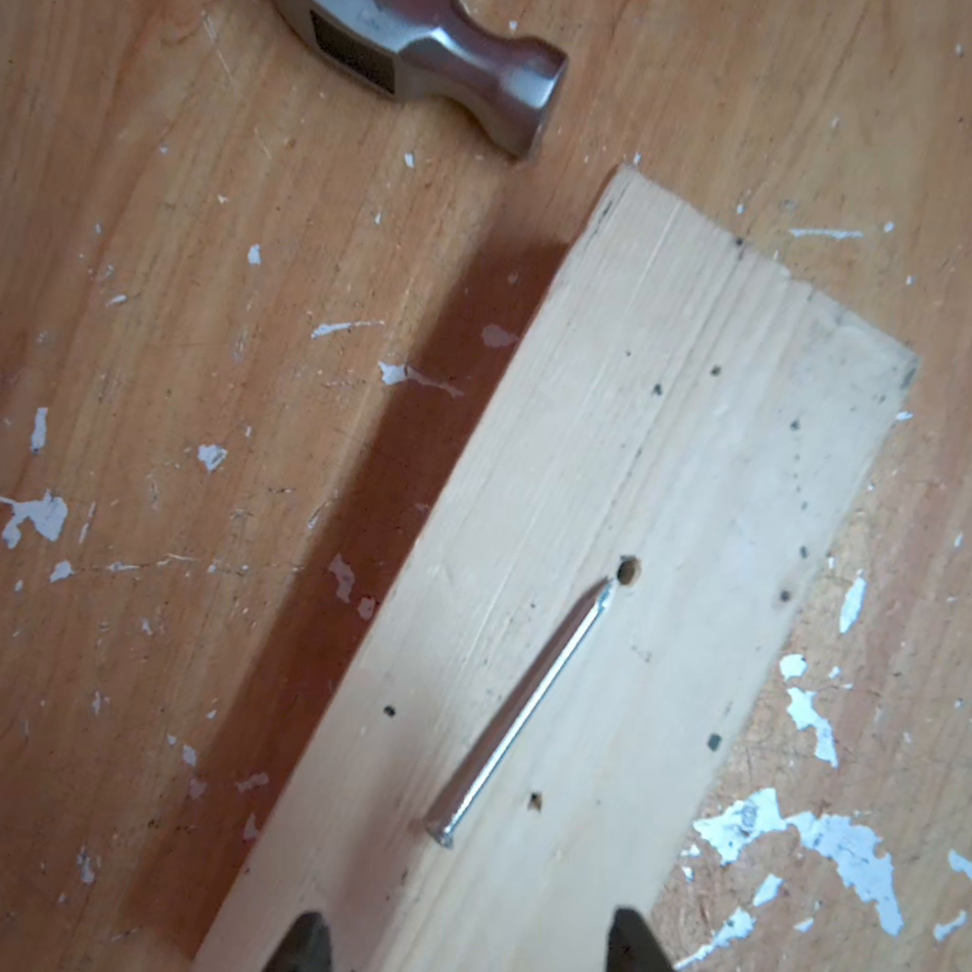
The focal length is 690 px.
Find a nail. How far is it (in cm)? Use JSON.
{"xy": [520, 708], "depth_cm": 14.0}
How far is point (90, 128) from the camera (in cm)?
17.8
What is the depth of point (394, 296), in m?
0.18
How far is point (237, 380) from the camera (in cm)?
17.9
